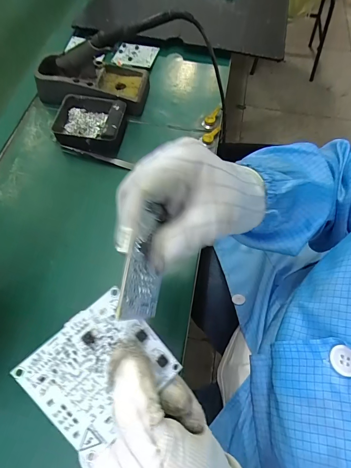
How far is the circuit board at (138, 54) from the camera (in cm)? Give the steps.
Opposite edges: (115, 53), (155, 58)
True size ≈ 7.3 cm
Size in the image = √((155 - 115)² + (58 - 53)²) = 40 px
Focal length ≈ 300 px
Depth = focal length × true size / size in the image = 300 × 7.3 / 40 = 54.8 cm
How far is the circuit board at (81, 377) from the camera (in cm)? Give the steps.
Opposite edges: (48, 419), (154, 332)
True size ≈ 7.9 cm
Size in the image = √((154 - 48)² + (419 - 332)²) = 137 px
Depth = focal length × true size / size in the image = 300 × 7.9 / 137 = 17.3 cm
